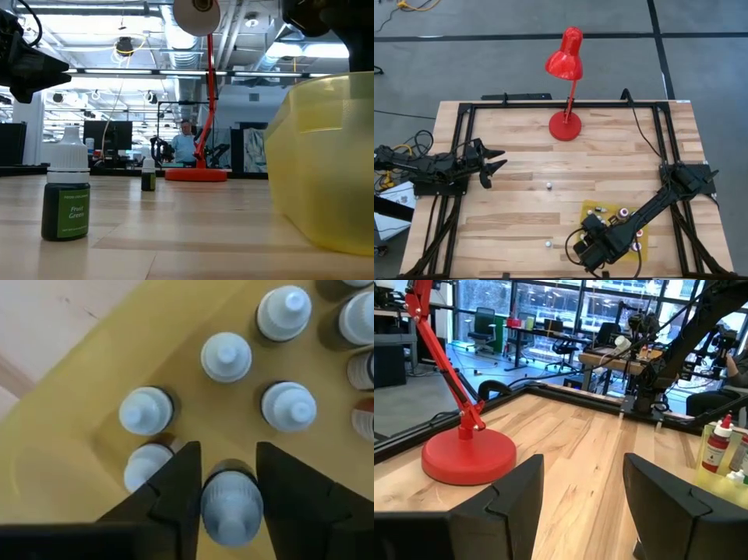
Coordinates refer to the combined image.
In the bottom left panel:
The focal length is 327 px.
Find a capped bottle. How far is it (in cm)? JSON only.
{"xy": [232, 502], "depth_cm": 8.2}
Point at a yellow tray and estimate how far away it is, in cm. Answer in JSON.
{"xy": [76, 432], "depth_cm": 15.6}
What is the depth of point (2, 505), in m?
0.161
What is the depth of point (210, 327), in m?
0.147
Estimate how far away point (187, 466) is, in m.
0.085
